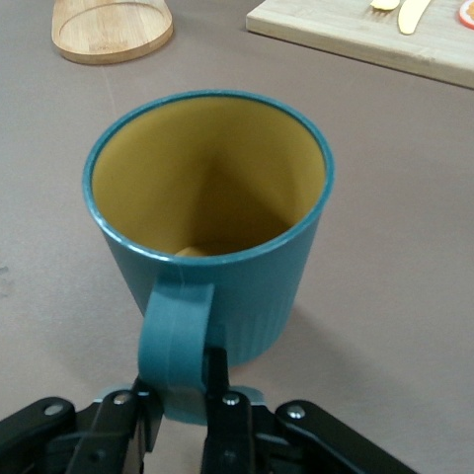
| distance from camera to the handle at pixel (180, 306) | 4 inches |
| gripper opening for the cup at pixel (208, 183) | 3 inches |
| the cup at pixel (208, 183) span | 4 inches |
